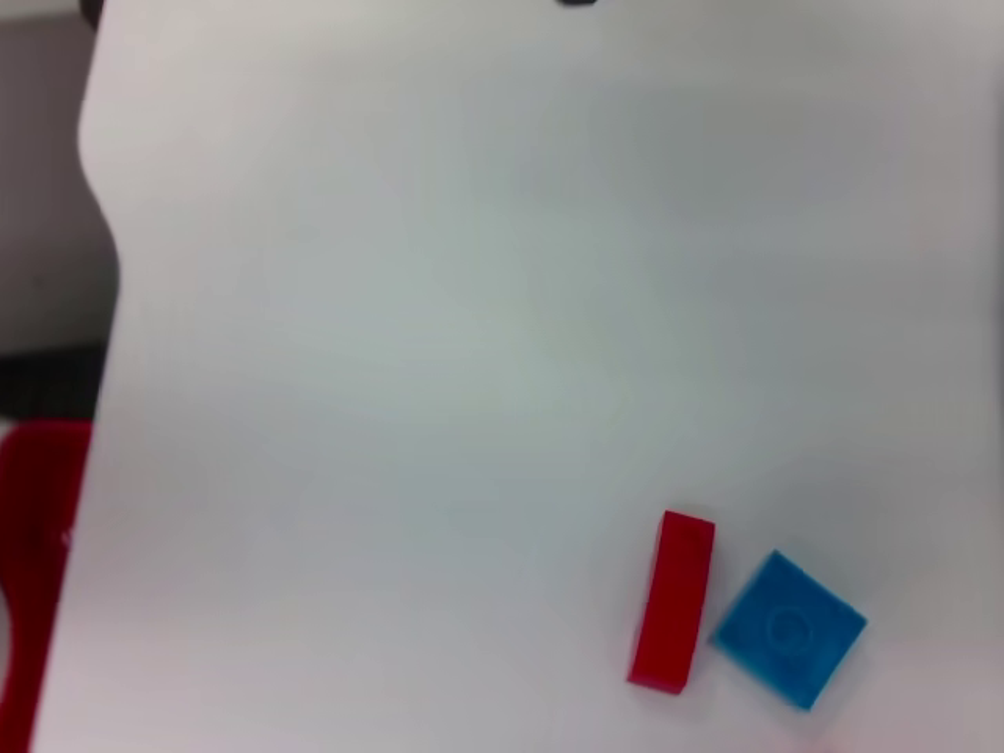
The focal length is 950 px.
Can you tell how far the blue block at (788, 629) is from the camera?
277 millimetres
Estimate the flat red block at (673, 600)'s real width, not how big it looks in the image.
16 millimetres
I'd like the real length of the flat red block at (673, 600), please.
51 millimetres
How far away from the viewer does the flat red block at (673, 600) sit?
278 millimetres
